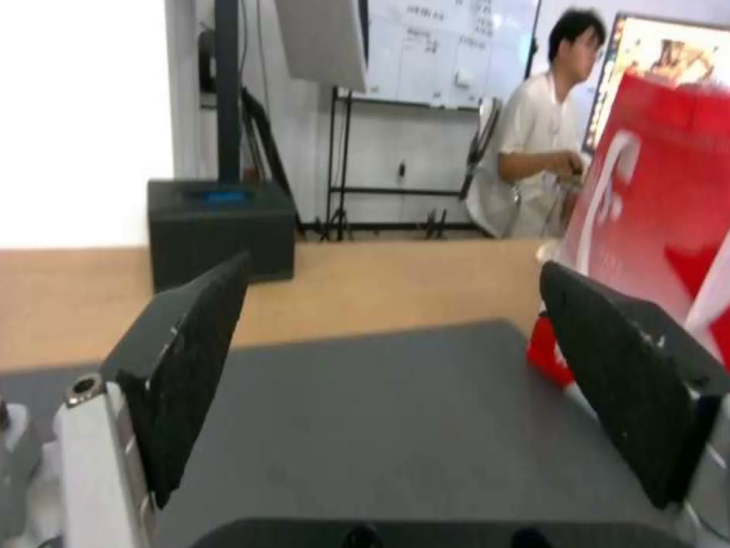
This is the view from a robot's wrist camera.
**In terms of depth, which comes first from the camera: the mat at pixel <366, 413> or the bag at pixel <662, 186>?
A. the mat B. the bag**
B. the bag

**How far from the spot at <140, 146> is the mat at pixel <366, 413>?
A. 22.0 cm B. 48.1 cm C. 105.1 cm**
B. 48.1 cm

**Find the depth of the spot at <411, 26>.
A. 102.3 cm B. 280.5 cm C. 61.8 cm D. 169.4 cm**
B. 280.5 cm

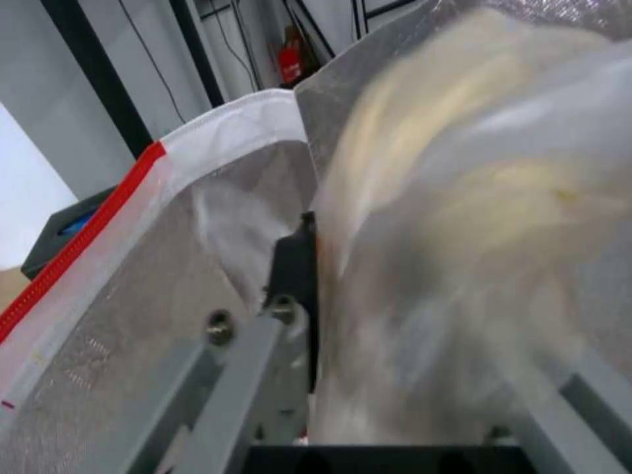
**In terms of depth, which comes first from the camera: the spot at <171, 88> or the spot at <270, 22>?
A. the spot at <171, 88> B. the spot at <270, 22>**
A. the spot at <171, 88>

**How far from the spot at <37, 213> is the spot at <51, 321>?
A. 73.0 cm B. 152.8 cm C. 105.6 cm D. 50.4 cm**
A. 73.0 cm

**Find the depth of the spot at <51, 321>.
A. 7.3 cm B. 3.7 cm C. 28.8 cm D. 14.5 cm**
D. 14.5 cm

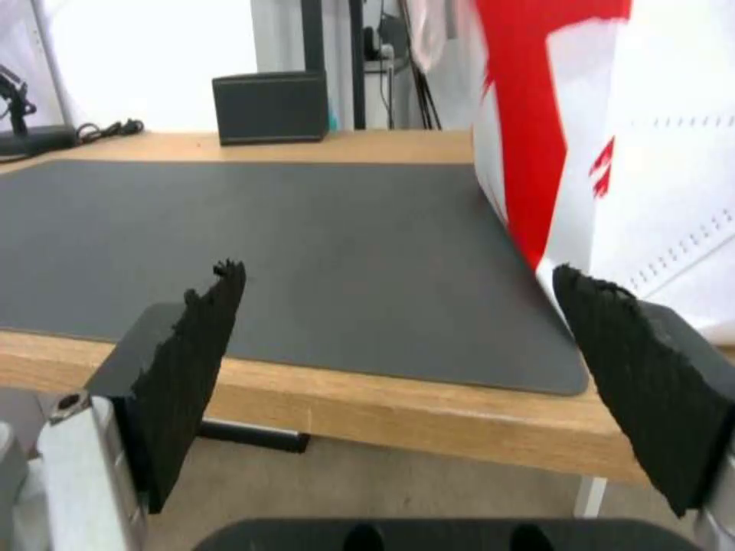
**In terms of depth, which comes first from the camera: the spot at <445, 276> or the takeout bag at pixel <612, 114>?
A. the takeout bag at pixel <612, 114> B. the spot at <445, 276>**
A. the takeout bag at pixel <612, 114>

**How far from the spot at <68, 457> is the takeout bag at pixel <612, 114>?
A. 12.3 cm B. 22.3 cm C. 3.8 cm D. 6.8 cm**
B. 22.3 cm

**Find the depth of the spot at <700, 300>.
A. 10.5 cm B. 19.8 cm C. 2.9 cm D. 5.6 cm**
B. 19.8 cm

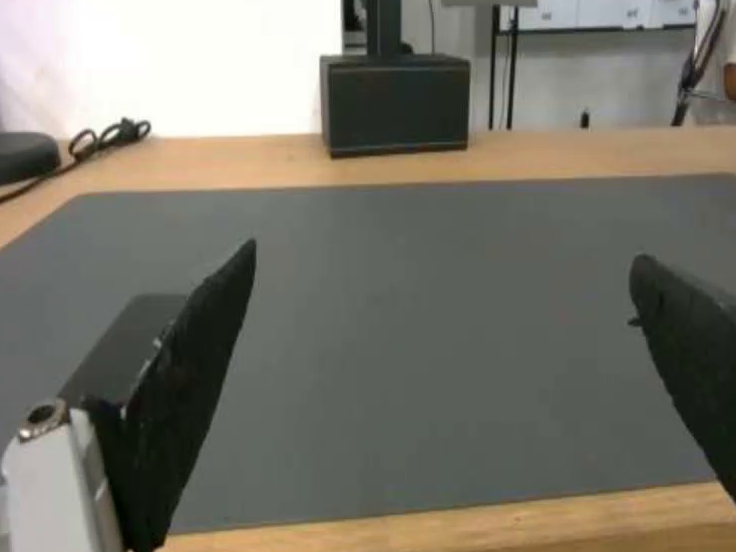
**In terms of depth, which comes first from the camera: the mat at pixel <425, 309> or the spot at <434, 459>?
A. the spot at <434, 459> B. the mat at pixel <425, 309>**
A. the spot at <434, 459>

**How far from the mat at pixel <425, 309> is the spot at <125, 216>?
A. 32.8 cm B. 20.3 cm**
A. 32.8 cm

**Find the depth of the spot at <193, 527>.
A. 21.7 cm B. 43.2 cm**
A. 21.7 cm

